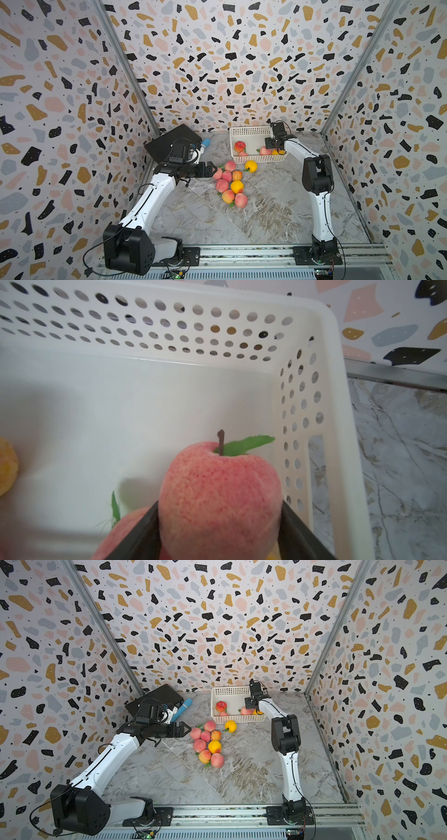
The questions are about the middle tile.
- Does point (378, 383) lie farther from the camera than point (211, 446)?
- yep
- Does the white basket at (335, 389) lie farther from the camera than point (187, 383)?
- nope
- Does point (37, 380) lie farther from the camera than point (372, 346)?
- nope
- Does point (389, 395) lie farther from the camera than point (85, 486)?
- yep
